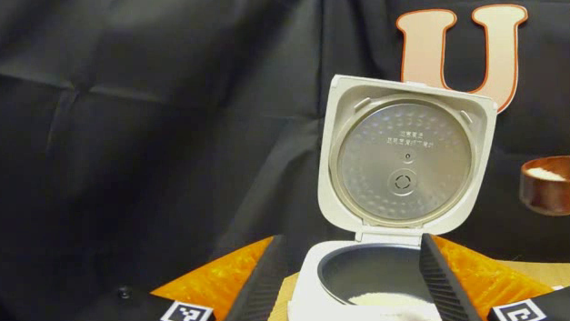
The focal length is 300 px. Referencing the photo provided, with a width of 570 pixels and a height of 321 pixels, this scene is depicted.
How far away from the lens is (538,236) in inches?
18.55

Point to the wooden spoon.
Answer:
(558, 185)

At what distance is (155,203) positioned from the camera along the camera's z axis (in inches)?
24.45

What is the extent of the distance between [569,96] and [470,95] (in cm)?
31.1

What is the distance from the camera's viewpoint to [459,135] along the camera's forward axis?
353 millimetres

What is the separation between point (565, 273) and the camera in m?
0.394

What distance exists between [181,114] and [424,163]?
0.519 meters

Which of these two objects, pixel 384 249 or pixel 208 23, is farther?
pixel 208 23

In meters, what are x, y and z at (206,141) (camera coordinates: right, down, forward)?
(-0.192, -0.047, 0.694)

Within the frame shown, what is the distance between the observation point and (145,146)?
0.589m

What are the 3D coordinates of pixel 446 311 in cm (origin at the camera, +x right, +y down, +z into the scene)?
(5.9, 7.4, 9.0)

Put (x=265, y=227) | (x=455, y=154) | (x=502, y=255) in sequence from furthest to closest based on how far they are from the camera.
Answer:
(x=265, y=227) → (x=502, y=255) → (x=455, y=154)

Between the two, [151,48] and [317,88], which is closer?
[151,48]

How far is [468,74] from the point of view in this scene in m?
0.533

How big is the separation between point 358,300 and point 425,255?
35.7 cm

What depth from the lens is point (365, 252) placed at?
40.5cm

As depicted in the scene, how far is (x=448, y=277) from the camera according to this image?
0.098 m

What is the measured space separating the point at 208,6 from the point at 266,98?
324mm
